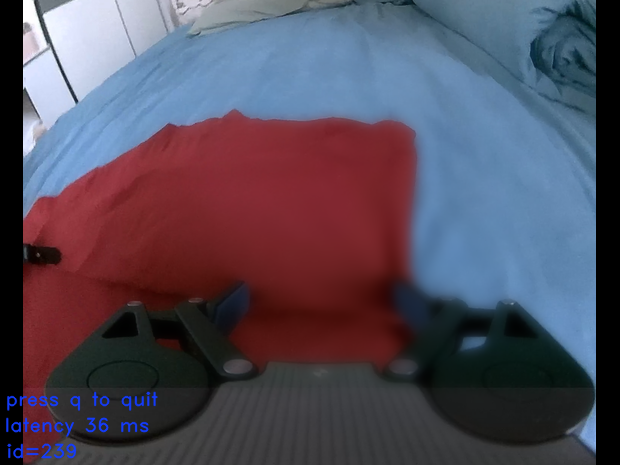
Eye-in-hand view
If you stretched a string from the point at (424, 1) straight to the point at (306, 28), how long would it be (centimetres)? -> 29.8 cm
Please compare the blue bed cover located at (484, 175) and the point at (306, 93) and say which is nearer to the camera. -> the blue bed cover located at (484, 175)
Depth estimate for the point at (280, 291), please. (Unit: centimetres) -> 14.3 cm
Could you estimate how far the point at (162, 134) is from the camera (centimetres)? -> 27.8 cm
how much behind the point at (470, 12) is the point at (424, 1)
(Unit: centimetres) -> 15.6 cm
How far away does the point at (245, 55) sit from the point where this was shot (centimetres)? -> 46.7 cm
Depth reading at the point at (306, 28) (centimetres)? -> 56.2 cm
